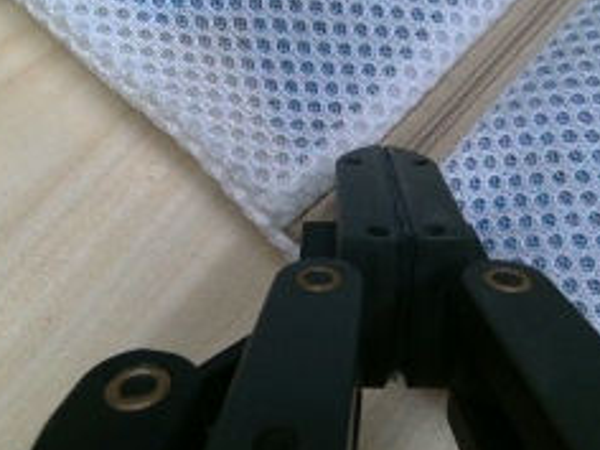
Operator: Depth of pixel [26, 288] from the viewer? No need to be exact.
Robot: 11 centimetres.
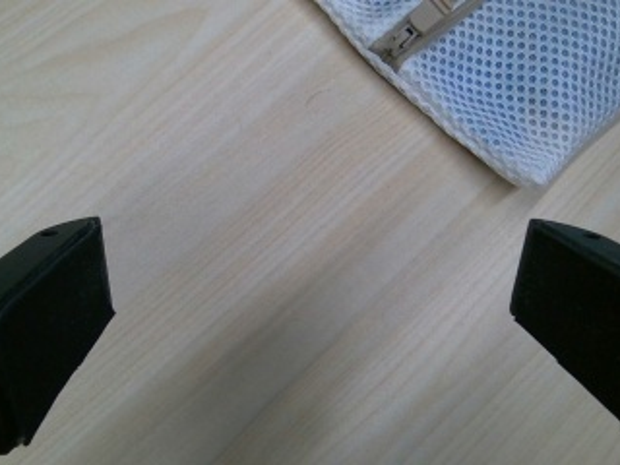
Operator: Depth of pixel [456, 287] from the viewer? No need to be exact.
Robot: 16 centimetres.
